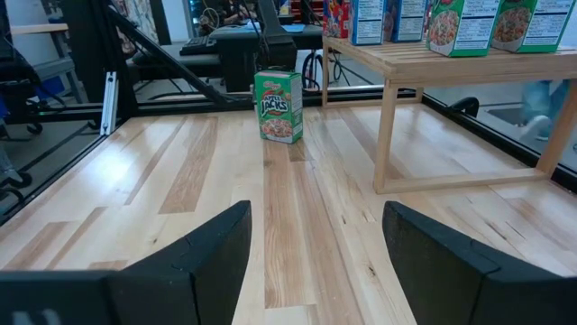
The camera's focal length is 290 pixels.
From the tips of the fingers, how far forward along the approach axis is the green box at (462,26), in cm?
I'd say 24.6 centimeters.
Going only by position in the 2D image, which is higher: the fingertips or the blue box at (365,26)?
The blue box at (365,26) is higher in the 2D image.
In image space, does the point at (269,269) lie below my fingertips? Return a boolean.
True.
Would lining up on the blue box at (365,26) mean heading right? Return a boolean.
True
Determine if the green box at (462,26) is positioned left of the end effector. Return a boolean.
False
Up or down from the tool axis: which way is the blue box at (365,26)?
Shift up.
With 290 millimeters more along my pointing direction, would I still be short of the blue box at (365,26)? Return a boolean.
True
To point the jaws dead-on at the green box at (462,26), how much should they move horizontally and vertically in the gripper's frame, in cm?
It's 17.1 centimeters right and 8.6 centimeters up.
